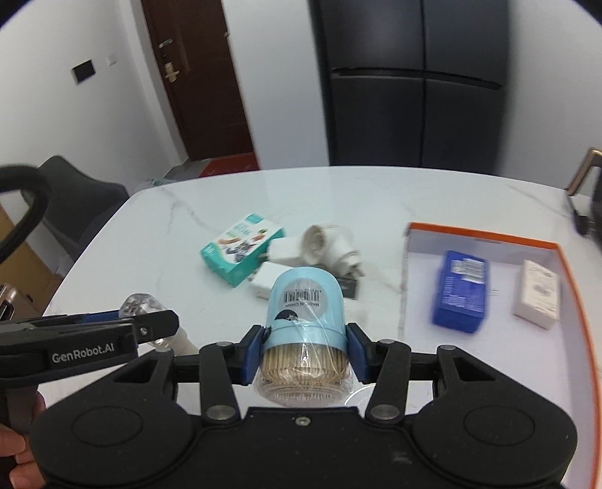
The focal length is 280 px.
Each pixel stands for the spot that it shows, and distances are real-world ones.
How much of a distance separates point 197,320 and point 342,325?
25.2 cm

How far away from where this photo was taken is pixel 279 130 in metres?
1.201

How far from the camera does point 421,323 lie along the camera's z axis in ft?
0.931

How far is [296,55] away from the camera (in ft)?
3.032

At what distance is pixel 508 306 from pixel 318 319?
0.286m

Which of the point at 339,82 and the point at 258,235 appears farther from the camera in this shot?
the point at 339,82

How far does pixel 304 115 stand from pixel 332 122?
0.147 m

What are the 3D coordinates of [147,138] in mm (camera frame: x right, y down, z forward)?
(-1254, -1023, 1881)

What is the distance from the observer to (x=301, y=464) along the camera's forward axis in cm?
4.2

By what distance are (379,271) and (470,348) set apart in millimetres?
150

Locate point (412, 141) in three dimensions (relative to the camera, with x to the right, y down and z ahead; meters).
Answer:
(0.519, -0.572, 1.151)

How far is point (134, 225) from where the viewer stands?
50.9 centimetres

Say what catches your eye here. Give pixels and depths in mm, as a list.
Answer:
- blue packet (461,289): 264 mm
- small white box (536,293): 245 mm
- chair (75,203): 996 mm
- black fridge (414,94): 981 mm
- light-blue toothpick jar (306,301): 132 mm

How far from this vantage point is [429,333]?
27.4 centimetres

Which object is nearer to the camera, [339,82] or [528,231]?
[528,231]

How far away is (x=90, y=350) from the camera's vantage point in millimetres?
88

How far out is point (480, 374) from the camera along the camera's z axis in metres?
0.070

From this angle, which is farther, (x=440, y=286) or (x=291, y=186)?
(x=291, y=186)
